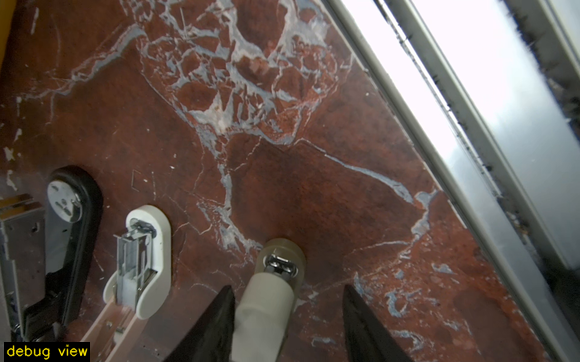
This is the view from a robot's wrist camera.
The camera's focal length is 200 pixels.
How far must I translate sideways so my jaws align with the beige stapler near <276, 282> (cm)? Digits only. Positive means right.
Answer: -0.5
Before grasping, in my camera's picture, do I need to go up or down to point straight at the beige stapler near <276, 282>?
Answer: up
